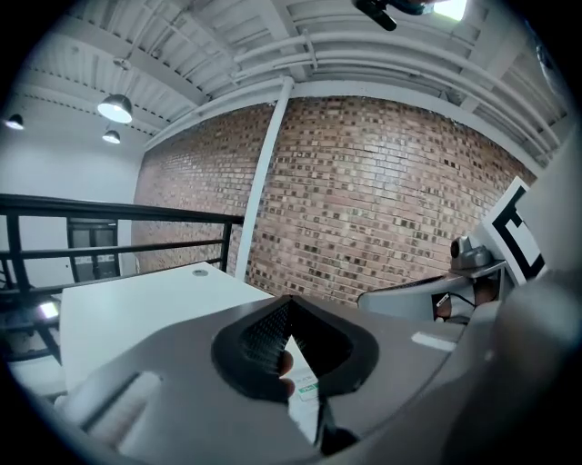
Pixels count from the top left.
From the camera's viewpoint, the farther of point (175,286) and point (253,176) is point (253,176).
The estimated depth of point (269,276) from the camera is 122.8cm.
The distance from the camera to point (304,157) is 111.5cm.
